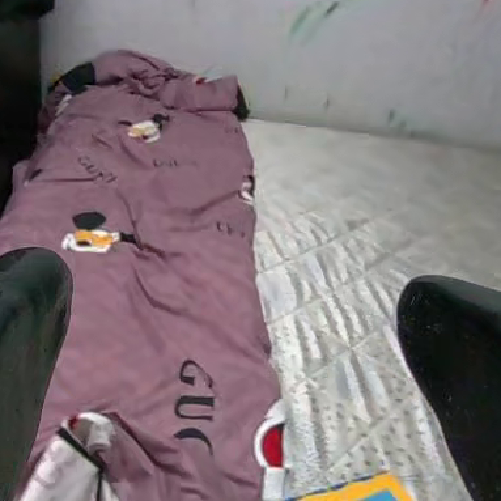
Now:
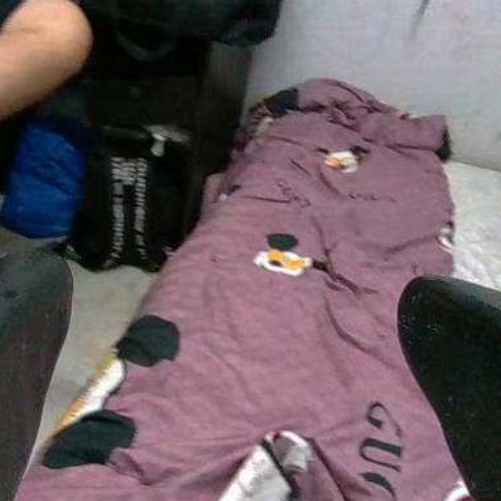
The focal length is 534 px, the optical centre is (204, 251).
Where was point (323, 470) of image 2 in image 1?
[129, 440]
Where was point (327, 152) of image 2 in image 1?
[129, 124]
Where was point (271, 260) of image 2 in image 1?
[78, 241]
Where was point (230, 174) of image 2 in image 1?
[34, 159]
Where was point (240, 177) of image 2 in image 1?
[41, 160]
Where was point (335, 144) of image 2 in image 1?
[136, 115]
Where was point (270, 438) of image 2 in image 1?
[66, 425]
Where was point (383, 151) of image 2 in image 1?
[184, 116]
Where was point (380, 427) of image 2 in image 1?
[192, 383]
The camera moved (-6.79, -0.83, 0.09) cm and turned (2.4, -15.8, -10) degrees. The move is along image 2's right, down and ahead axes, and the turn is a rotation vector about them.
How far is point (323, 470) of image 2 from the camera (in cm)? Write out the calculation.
Match in image 1: (129, 440)
Lens distortion: small
With the camera's turn undone = (129, 440) rotated by (-2.4, 15.8, 10) degrees = (242, 461)
Shift in x = 242 - 323 = -81 px
Pixels from centre = 242 - 204 = 38 px
Depth = (focal length * move right - pixels from centre * move ahead) / shift = (534 * (-6.79) - 38 * 0.09) / (-81) = (-3625.86 - 3.42) / (-81) = -3629.28 / (-81) = 44.8 cm
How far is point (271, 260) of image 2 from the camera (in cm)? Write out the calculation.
Match in image 1: (78, 241)
Lens distortion: small
With the camera's turn undone = (78, 241) rotated by (-2.4, 15.8, 10) degrees = (228, 255)
Shift in x = 228 - 271 = -43 px
Pixels from centre = 228 - 204 = 24 px
Depth = (focal length * move right - pixels from centre * move ahead) / shift = (534 * (-6.79) - 24 * 0.09) / (-43) = (-3625.86 - 2.16) / (-43) = -3628.02 / (-43) = 84.4 cm
